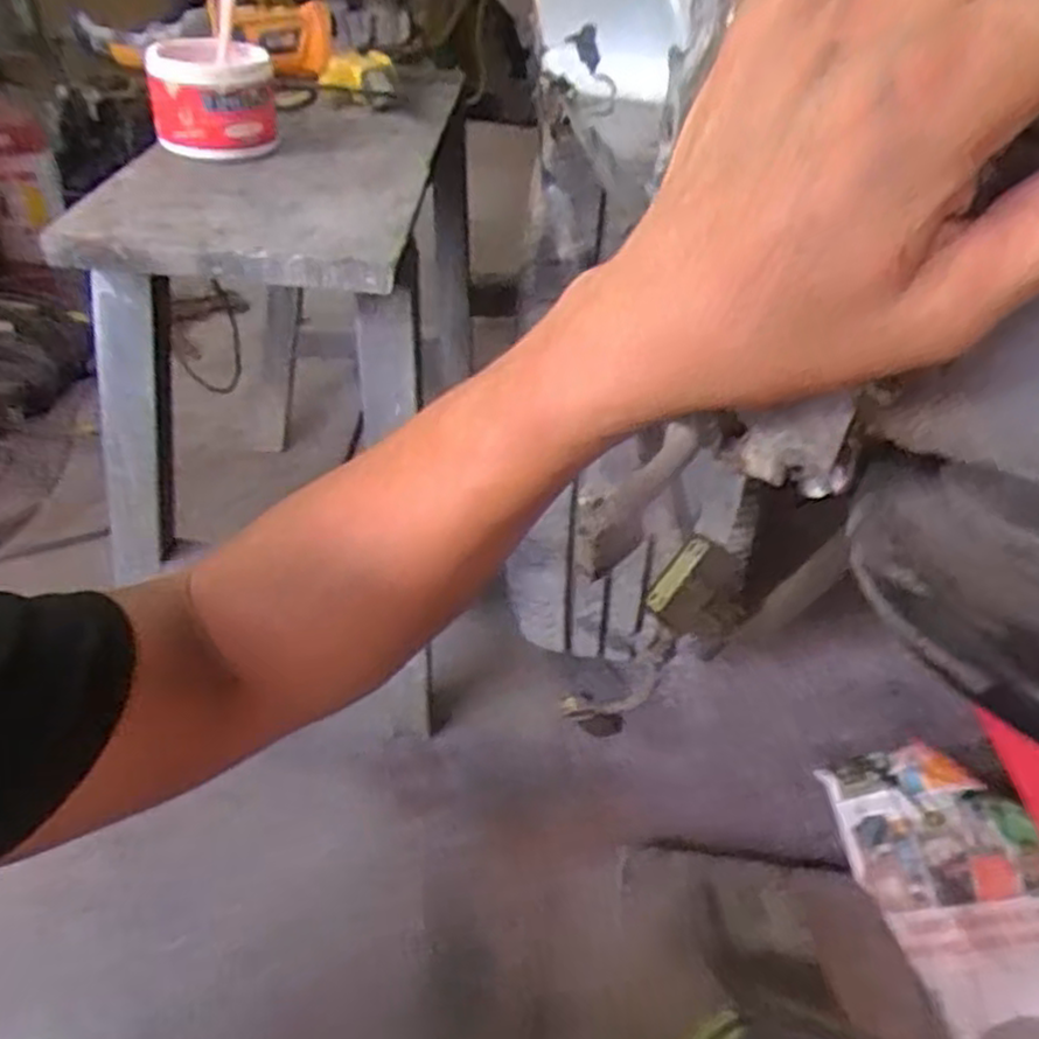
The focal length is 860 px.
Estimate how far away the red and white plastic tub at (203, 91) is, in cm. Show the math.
Edge pixels: (149, 99), (274, 99)
True span ≈ 11.5 cm
Apparent span = 274 - 149 = 125 px
Distance from the camera = focal length * true span / apparent span = 860 * 11.5 / 125 = 79.1 cm
